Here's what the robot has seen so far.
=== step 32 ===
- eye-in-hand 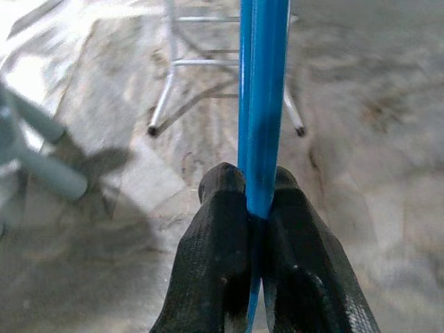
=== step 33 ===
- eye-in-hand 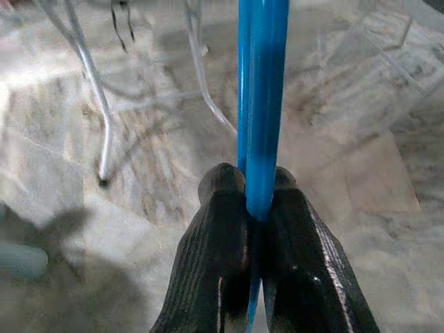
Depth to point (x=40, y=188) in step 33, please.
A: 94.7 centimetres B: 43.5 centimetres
A
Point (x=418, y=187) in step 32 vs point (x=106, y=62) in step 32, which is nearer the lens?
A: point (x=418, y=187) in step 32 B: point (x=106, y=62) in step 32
A
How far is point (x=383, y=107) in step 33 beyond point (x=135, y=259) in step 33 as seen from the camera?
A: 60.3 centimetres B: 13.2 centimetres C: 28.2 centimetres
C
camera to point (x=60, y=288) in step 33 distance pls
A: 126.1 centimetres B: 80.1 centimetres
B
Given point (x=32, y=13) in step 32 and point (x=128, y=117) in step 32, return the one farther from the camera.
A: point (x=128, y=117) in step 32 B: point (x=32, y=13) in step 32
B
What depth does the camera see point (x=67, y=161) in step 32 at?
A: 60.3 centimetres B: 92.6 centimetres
B
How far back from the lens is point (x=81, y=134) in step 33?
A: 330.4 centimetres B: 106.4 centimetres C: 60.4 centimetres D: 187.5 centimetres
B
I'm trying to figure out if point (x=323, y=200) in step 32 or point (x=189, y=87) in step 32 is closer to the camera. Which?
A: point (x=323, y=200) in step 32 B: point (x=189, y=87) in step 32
A
